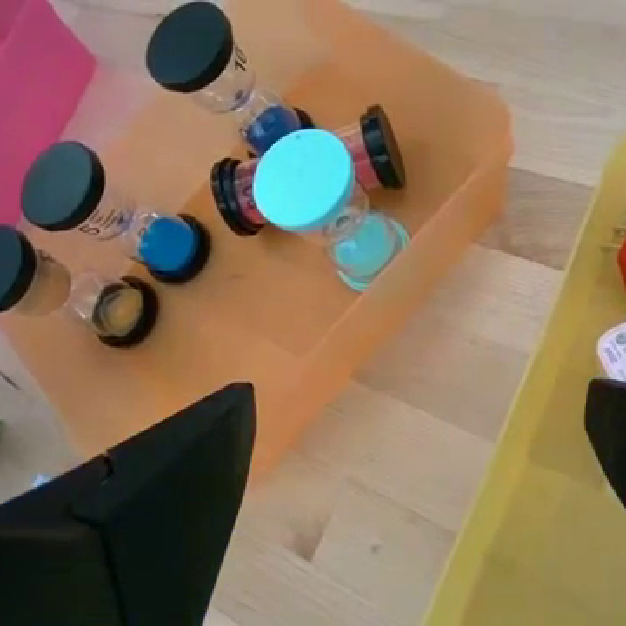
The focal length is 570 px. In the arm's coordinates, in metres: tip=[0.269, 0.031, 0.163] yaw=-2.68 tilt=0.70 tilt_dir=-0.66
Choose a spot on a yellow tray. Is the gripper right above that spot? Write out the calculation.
Yellow tray: pixel (553, 564)
Going straight down, the gripper lands at: (523, 437)
Gap right in the image ≈ 0.010 m
Gap up in the image ≈ -0.056 m
Image right, in the arm's axes = (cos(yaw), sin(yaw)) = (cos(-2.68), sin(-2.68)) = (-0.895, -0.445)
Image up, in the arm's axes = (-sin(yaw), cos(yaw)) = (0.445, -0.895)
Move = gap right × image right + gap up × image up = 0.010 × (-0.895, -0.445) + (-0.056) × (0.445, -0.895) = (-0.034, 0.046) m
Target = tip + move = (0.269, 0.031) + (-0.034, 0.046) = (0.235, 0.077) m
Distance to move = √((-0.034)² + 0.046²) = 0.057 m
Lined up (within 0.02 m)? 0.057 ≥ 0.02, so no
